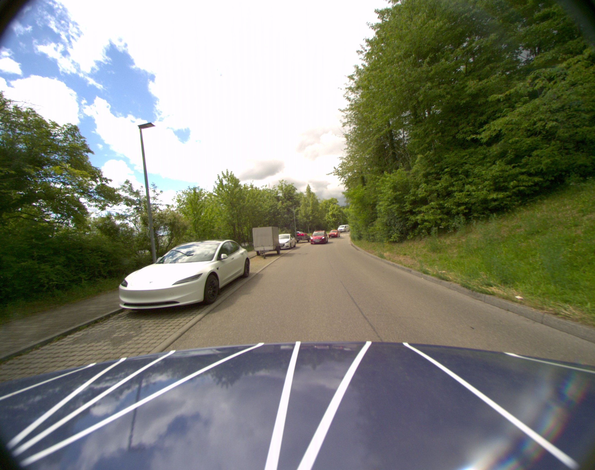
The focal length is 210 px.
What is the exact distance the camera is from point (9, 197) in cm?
576

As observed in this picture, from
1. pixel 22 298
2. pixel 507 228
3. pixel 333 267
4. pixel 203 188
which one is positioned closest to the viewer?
pixel 22 298

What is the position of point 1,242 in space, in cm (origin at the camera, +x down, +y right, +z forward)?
(12, -715, 502)

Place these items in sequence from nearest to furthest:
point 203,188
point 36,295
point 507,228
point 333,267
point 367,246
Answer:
point 36,295 < point 507,228 < point 333,267 < point 367,246 < point 203,188

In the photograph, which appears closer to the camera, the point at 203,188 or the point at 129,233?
the point at 129,233

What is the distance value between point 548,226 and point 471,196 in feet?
8.41

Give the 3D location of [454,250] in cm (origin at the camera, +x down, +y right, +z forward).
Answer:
(46, 565, 759)

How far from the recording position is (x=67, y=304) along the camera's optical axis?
544 cm

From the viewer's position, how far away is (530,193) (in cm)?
687

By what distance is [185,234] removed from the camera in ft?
46.8

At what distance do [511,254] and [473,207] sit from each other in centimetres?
312

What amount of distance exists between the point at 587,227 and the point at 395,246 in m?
7.07

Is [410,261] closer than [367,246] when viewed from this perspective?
Yes

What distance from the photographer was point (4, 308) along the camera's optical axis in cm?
478

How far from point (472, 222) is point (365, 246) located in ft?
29.3

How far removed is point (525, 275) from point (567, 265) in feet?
2.15

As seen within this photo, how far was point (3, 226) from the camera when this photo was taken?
5671 mm

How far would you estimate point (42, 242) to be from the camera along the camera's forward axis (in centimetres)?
542

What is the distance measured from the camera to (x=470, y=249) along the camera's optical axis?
6544mm

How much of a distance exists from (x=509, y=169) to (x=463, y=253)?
3.28 m

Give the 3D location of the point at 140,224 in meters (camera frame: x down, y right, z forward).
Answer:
(-0.59, -7.08, 9.35)

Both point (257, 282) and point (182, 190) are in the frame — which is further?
point (182, 190)

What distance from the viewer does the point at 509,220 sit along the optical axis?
22.9 ft
